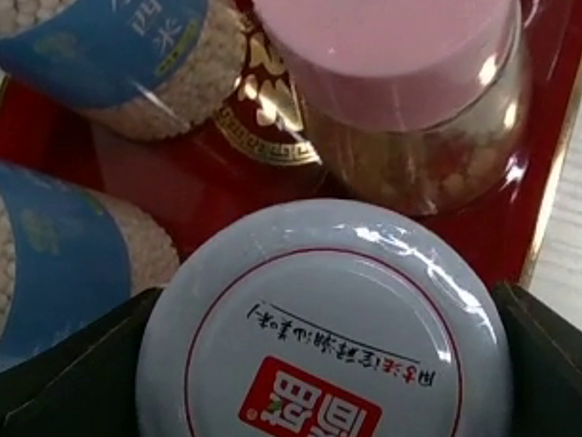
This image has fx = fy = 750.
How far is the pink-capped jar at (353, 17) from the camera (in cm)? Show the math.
Real size ≈ 4.1 cm
Endpoints: (264, 22), (518, 9)
Size in pixels = √((518 − 264)² + (22 − 9)²) = 254 px
Distance from the camera = focal length × real size ÷ size in pixels = 750 × 4.1 ÷ 254 = 12.1 cm
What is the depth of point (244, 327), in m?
0.113
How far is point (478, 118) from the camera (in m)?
0.163
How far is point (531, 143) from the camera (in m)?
0.219
